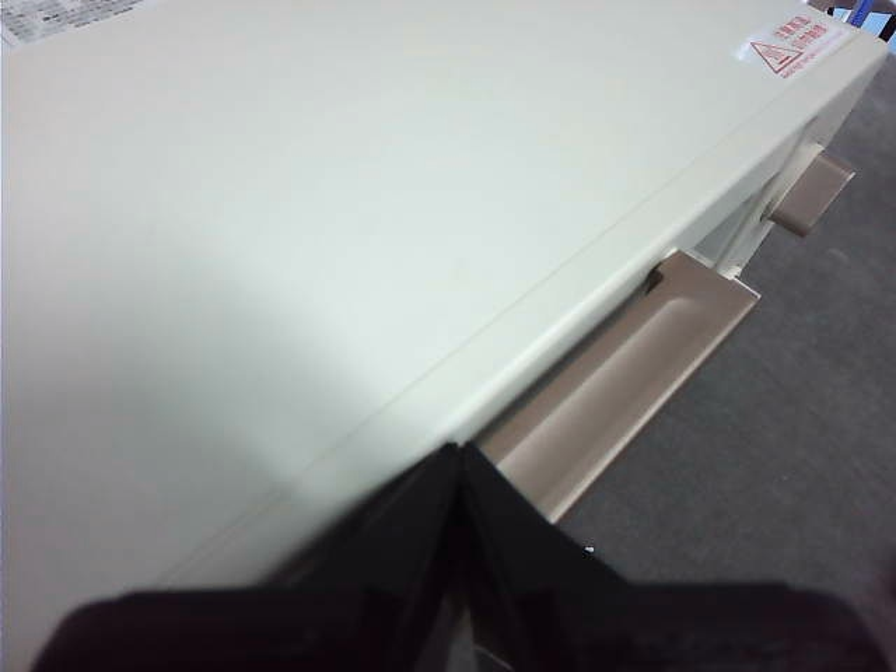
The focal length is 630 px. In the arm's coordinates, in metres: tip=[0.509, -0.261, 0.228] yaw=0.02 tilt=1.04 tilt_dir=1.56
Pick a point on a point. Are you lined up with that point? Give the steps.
Point: at (459, 450)
Spot straight below the gripper: (463, 489)
Error right in the image ≈ -0.001 m
Error up in the image ≈ 0.007 m
Image right, in the arm's axes = (cos(yaw), sin(yaw)) = (cos(0.02), sin(0.02)) = (1.000, 0.020)
Image up, in the arm's axes = (-sin(yaw), cos(yaw)) = (-0.020, 1.000)
Move = error right * image right + error up * image up = -0.001 * (1.000, 0.020) + 0.007 * (-0.020, 1.000) = (-0.001, 0.007) m
Goal = tip + move = (0.509, -0.261) + (-0.001, 0.007) = (0.508, -0.254) m
Distance to move = sqrt((-0.001)^2 + 0.007^2) = 0.007 m
Lined up (within 0.02 m)? 0.007 < 0.02, so yes
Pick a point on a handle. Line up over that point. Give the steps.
Handle: at (615, 391)
Spot straight below the gripper: (463, 489)
Error right in the image ≈ 0.038 m
Error up in the image ≈ 0.033 m
Image right, in the arm's axes = (cos(yaw), sin(yaw)) = (cos(0.02), sin(0.02)) = (1.000, 0.020)
Image up, in the arm's axes = (-sin(yaw), cos(yaw)) = (-0.020, 1.000)
Move = error right * image right + error up * image up = 0.038 * (1.000, 0.020) + 0.033 * (-0.020, 1.000) = (0.037, 0.034) m
Goal = tip + move = (0.509, -0.261) + (0.037, 0.034) = (0.546, -0.227) m
Distance to move = sqrt(0.037^2 + 0.034^2) = 0.050 m
Lined up to begin with (within 0.02 m)? 0.050 >= 0.02, so no
